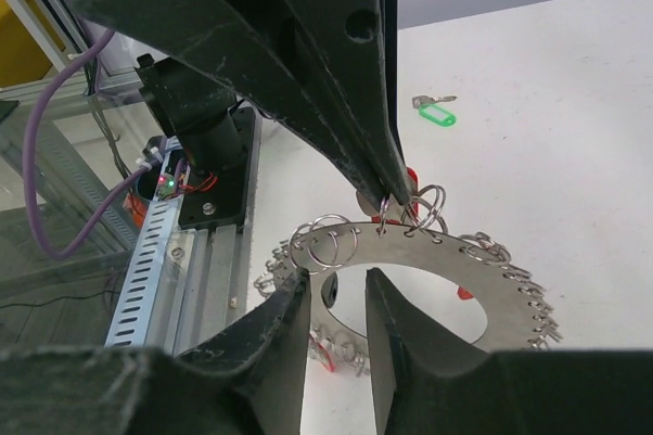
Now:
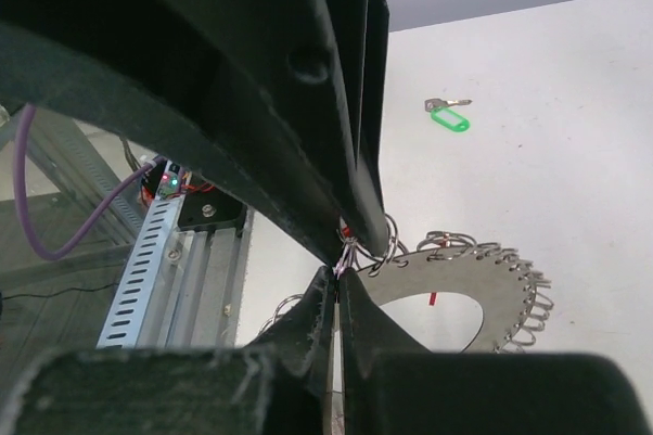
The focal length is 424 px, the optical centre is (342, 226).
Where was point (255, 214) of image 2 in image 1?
[255, 210]
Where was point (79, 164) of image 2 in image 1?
[65, 173]
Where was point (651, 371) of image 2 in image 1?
[636, 335]
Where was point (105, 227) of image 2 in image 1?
[93, 237]
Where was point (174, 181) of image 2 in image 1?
[170, 183]
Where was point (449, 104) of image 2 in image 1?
[435, 101]
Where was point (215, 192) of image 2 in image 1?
[215, 189]
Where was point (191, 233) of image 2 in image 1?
[192, 232]
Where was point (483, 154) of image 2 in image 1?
[470, 146]
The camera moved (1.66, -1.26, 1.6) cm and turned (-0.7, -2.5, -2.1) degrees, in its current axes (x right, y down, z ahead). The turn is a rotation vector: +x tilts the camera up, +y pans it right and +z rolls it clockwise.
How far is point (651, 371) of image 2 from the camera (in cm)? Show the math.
In image 1: (636, 335)
Lens distortion: small
With the camera's turn undone = (636, 335) rotated by (0.7, 2.5, 2.1) degrees = (659, 344)
Parallax in y = 344 - 371 = -27 px
Pixels from centre = 344 - 226 = 118 px
Depth = (focal length * move down - pixels from centre * move ahead) / parallax = (424 * (-1.26) - 118 * 1.6) / (-27) = (-534.24 - 188.8) / (-27) = -723.04 / (-27) = 26.8 cm
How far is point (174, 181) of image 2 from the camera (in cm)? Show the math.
In image 1: (170, 183)
Lens distortion: small
With the camera's turn undone = (170, 183) rotated by (0.7, 2.5, 2.1) degrees = (193, 173)
Parallax in x = 193 - 174 = 19 px
Pixels from centre = 193 - 342 = -149 px
Depth = (focal length * move right - pixels from centre * move ahead) / parallax = (424 * 1.66 - (-149) * 1.6) / 19 = (703.84 - (-238.4)) / 19 = 942.24 / 19 = 49.6 cm
